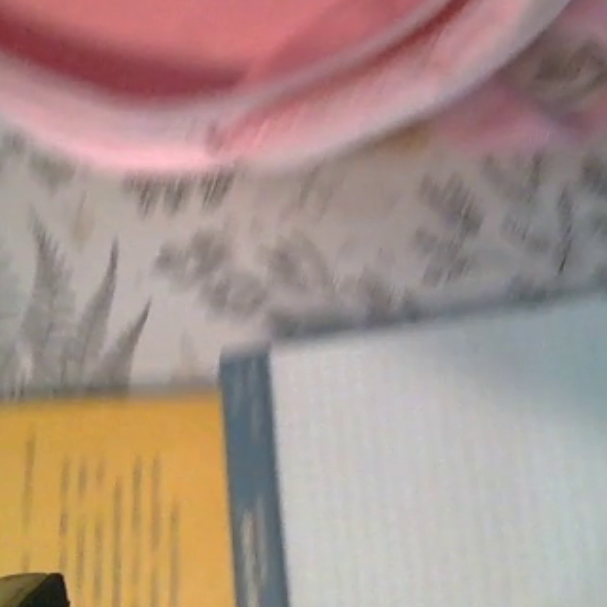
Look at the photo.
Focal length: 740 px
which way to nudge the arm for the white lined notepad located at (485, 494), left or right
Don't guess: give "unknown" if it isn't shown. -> right
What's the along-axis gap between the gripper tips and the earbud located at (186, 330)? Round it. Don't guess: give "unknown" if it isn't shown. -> unknown
